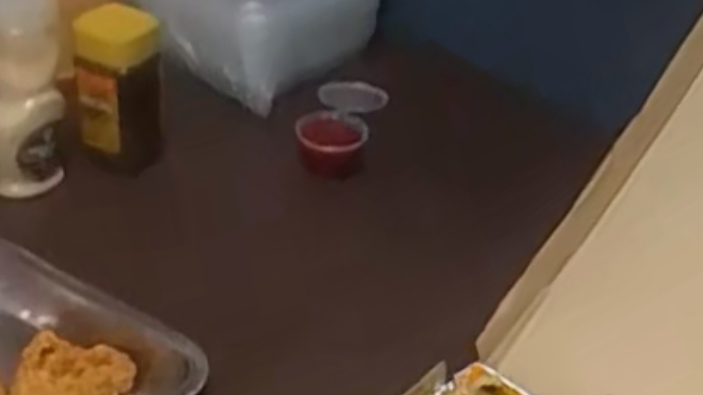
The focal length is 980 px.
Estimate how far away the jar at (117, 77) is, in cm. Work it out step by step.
Edges: (116, 2), (119, 171)
True span ≈ 15.9 cm
Apparent span = √((119 - 116)² + (171 - 2)²) = 169 px
Depth = focal length · true span / apparent span = 980 · 15.9 / 169 = 92.2 cm
